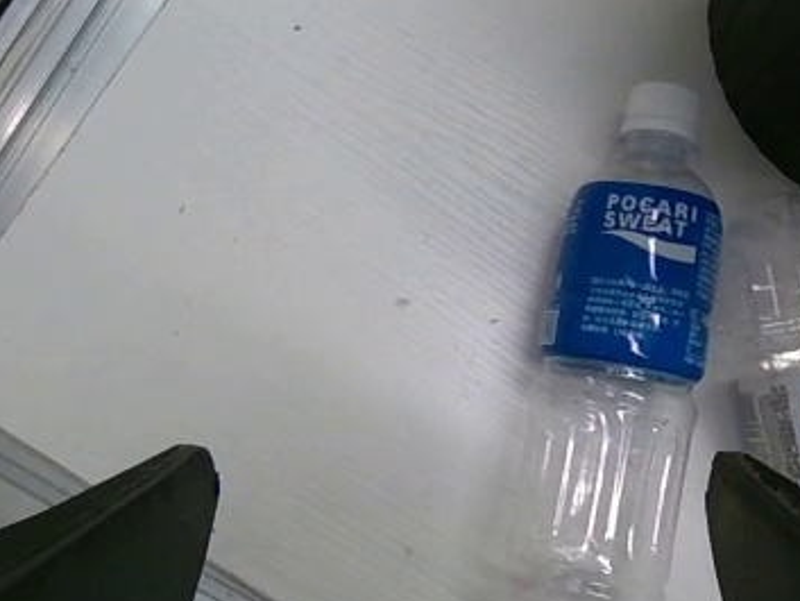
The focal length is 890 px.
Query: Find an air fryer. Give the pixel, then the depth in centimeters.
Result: I'd need a view that shows the air fryer, and this one doesn't.
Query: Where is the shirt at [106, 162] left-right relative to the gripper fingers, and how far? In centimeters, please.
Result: I can't spot any shirt.
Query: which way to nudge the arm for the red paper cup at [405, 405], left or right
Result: The camera can't see the red paper cup from here.
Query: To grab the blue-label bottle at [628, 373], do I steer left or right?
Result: Right, judging by the image.
